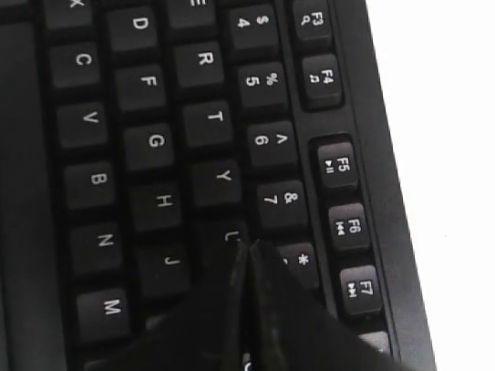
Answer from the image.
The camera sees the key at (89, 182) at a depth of 13 cm.
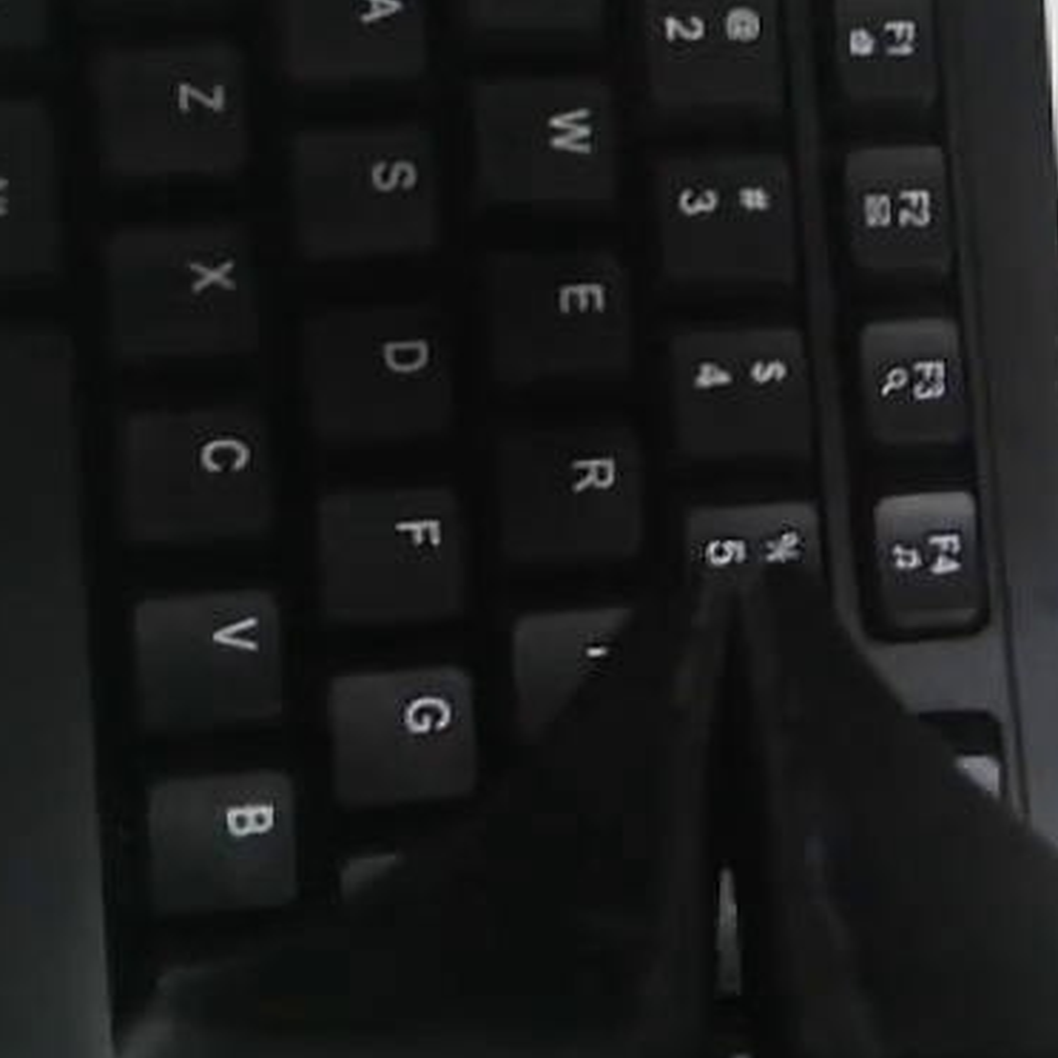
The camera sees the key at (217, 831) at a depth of 14 cm.
